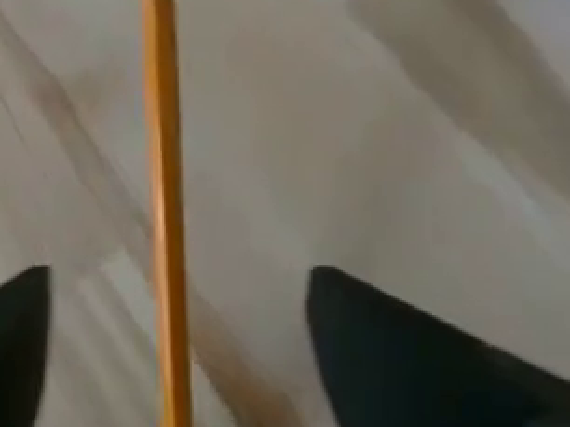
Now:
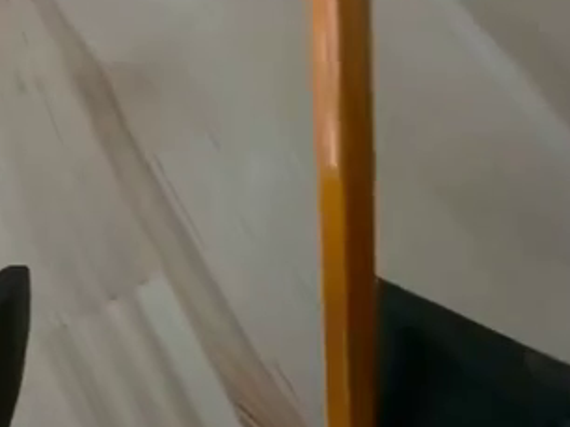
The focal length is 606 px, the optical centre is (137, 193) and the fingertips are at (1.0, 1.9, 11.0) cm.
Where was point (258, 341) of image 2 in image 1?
[210, 300]
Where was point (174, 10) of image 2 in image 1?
[113, 25]
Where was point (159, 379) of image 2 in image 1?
[128, 341]
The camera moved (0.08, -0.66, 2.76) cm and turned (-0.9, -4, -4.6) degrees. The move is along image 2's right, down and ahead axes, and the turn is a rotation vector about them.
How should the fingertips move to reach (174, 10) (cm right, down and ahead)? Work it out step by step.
Match in image 1: (113, 25)
Lens distortion: small
With the camera's turn undone = (113, 25) rotated by (0.9, 4, 4.6) degrees = (169, 15)
Disparity in x = 169 - 174 = -5 px, too small to triangulate
Estimated depth ≈ 17.6 cm
Right of the camera = (x - centre x) · depth / focal length = (174 - 137) · 17.6 / 606 = 1.1 cm
Down from the camera = (y - centre y) · depth / focal length = (10 - 193) · 17.6 / 606 = -5.3 cm
Offset = (right, down, depth) - fingertips = (1.1, -5.3, 17.6) - (1.0, 1.9, 11.0) = (0.1, -7.2, 6.6) cm
Between the fingers? no
